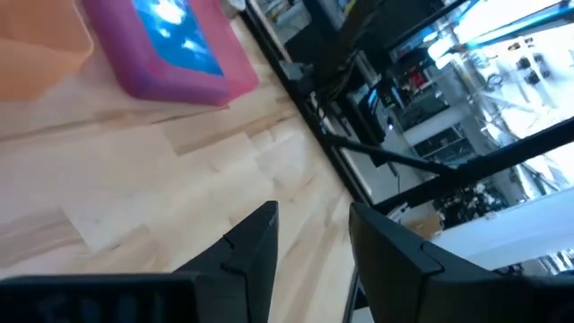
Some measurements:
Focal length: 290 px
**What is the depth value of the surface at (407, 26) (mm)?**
1058

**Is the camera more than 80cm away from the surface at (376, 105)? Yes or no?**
Yes

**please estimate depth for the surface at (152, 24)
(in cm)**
38.2

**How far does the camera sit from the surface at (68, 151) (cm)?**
23.3

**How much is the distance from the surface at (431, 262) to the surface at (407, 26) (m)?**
1.196

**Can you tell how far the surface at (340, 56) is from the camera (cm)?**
62.6

